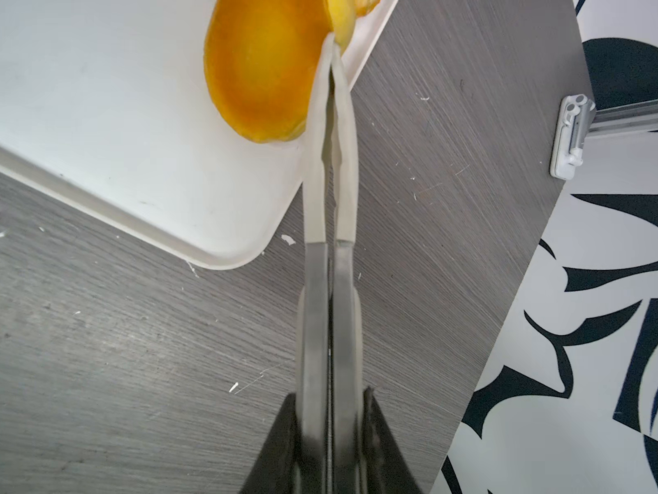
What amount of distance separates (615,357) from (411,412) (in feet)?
0.970

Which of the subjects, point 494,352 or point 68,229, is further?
point 494,352

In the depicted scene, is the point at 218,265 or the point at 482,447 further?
the point at 482,447

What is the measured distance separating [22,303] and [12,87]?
0.331 feet

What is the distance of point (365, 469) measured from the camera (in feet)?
0.229

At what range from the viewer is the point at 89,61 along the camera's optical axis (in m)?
0.144

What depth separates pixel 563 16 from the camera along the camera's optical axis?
392mm

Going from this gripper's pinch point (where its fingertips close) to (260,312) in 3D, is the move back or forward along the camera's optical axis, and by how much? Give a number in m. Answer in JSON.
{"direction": "forward", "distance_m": 0.123}

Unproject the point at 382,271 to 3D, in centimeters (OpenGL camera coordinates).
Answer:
(5.3, -2.4, -27.8)

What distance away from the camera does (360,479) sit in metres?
0.066

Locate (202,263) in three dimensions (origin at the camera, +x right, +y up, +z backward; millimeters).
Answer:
(-81, -10, -176)

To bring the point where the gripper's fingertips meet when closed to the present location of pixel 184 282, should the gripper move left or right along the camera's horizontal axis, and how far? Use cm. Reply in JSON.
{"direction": "left", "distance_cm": 9.6}

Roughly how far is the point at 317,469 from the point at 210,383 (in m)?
0.172

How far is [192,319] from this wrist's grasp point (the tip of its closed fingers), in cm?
13.5

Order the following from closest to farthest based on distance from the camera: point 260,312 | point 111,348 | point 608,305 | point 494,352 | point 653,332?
1. point 111,348
2. point 260,312
3. point 653,332
4. point 608,305
5. point 494,352

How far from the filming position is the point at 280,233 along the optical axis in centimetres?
21.5

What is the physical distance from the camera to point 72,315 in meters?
0.157

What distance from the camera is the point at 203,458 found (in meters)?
0.208

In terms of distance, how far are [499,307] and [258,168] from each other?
0.400 metres

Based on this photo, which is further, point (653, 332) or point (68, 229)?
point (653, 332)

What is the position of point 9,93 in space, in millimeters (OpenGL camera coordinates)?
(-152, 69, -131)

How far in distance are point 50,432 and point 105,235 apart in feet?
0.370

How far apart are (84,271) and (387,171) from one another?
23.6 cm

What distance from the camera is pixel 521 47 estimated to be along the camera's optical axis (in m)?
0.350

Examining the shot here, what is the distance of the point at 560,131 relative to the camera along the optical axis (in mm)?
420

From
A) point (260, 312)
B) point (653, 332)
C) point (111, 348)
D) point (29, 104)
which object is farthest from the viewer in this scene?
point (653, 332)

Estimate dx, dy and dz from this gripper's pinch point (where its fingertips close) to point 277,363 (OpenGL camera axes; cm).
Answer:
(-4.2, -4.0, -13.7)
